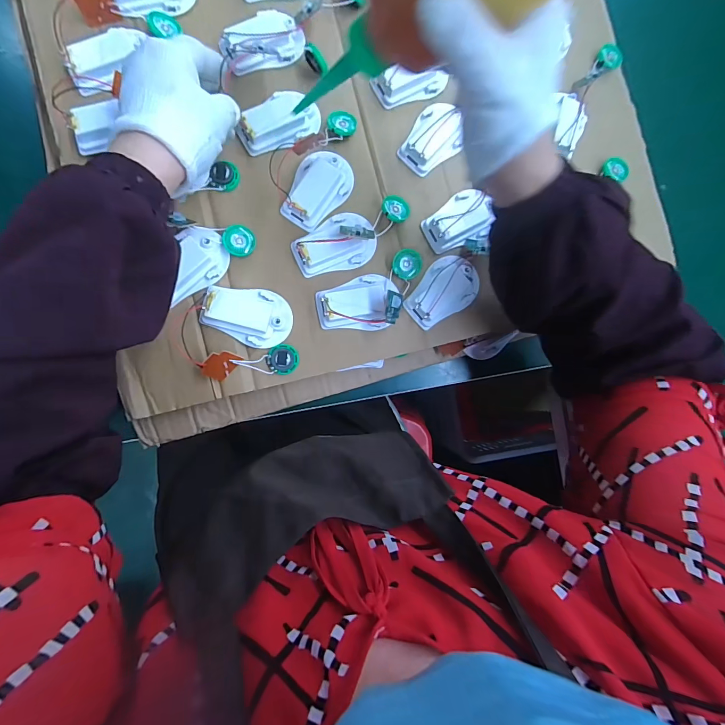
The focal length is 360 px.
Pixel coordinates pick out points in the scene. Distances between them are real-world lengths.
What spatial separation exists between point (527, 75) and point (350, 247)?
0.184 metres

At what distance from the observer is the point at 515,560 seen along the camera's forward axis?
21.0cm

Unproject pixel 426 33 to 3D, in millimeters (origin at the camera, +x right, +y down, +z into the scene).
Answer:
(31, -161, 177)

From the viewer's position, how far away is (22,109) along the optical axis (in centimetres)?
37.3

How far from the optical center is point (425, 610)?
0.195m

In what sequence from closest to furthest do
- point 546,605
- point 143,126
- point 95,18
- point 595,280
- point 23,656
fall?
point 23,656
point 546,605
point 143,126
point 595,280
point 95,18

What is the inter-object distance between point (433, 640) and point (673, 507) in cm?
16.6

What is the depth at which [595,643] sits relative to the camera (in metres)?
0.178

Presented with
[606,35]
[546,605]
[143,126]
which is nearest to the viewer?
[546,605]

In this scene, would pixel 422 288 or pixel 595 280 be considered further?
pixel 422 288

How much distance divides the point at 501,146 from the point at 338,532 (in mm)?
266

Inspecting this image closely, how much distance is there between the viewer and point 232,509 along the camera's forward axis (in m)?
0.264

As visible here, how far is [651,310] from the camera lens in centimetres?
25.8

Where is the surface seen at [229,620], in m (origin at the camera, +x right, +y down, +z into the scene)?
(-0.074, 0.142, 0.200)

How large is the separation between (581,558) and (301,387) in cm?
26.4

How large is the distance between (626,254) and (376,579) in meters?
0.270

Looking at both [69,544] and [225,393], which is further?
[225,393]

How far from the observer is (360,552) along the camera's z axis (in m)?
0.228

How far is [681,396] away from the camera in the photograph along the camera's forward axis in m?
0.258

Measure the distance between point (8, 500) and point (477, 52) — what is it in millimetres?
326

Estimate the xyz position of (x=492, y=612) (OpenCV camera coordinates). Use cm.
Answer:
(6.9, 13.3, 19.3)

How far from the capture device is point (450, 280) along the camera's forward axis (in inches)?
13.68
